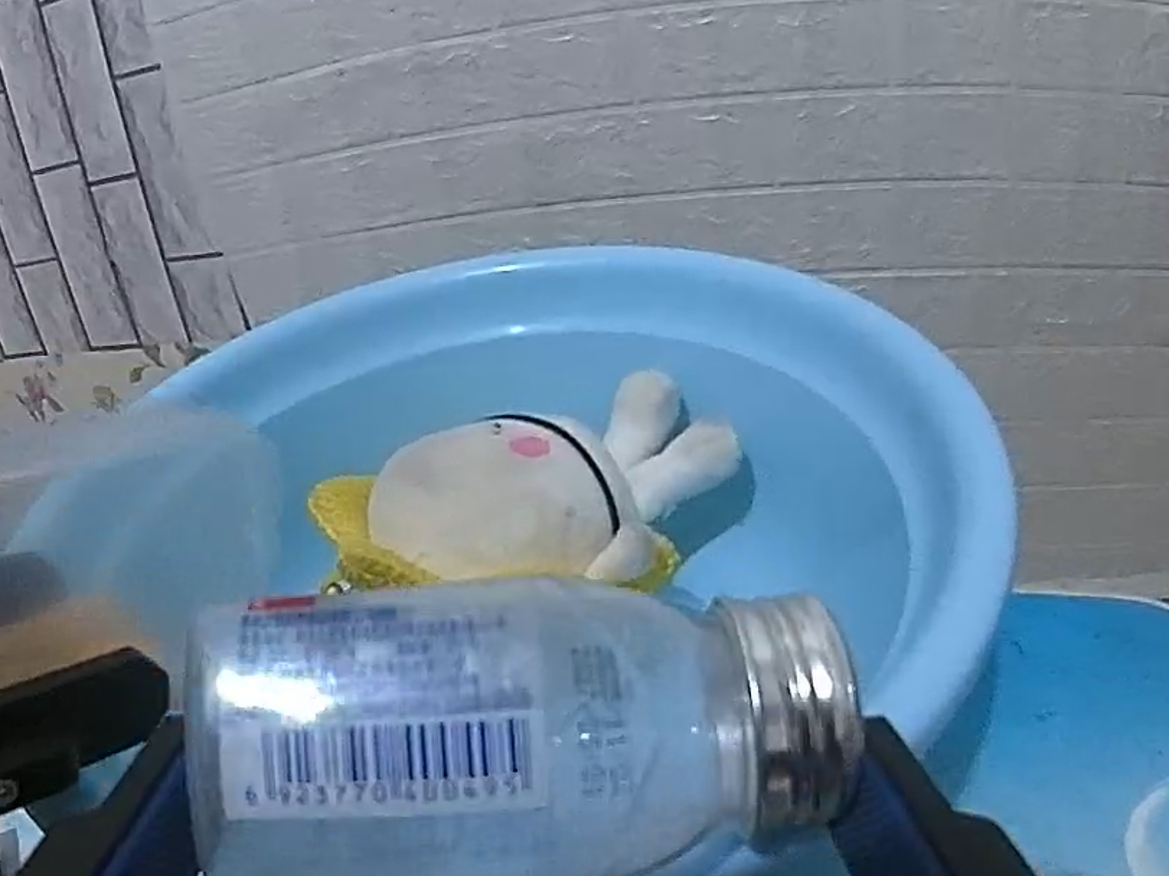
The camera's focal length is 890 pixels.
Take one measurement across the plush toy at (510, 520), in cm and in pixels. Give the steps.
Physical size ≈ 12.7 cm
Endpoints: (338, 572), (739, 451)
Apparent size = √((739 - 338)² + (572 - 451)²) = 419 px
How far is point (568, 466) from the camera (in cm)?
24.7
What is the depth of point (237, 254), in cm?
77.4
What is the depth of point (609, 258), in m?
0.297
